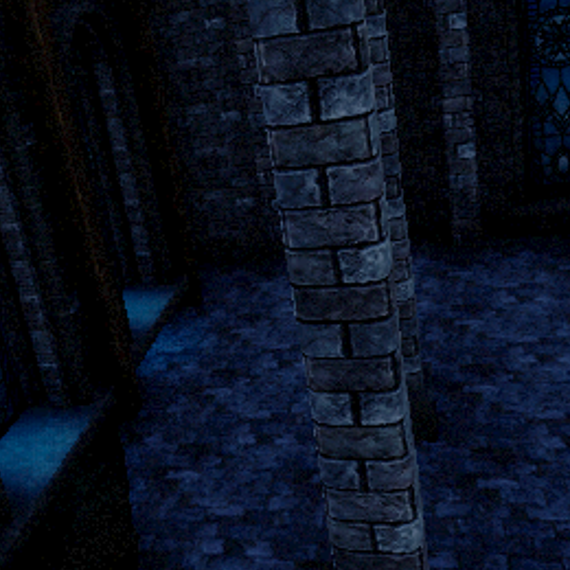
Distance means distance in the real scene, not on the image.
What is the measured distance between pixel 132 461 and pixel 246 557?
76.1 inches

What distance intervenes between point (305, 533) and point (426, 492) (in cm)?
118

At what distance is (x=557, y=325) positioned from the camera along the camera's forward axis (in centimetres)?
913

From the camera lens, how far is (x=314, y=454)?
24.4 ft

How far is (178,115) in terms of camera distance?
11.4 metres

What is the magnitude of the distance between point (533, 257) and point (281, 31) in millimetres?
8747

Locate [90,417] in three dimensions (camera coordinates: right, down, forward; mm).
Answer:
(-2086, 1367, 7423)

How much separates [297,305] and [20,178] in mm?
4076

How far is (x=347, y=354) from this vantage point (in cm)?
368

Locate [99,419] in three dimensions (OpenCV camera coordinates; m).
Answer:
(-2.03, 1.42, 7.58)

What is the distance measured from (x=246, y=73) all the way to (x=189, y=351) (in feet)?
14.7

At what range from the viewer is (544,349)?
8.68m

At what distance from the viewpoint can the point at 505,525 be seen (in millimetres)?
6372

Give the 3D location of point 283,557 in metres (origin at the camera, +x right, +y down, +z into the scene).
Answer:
(-0.06, 2.27, 6.28)

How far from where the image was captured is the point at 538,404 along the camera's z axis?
7777mm

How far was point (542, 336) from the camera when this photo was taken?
8.94 metres

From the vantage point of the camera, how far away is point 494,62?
34.6ft
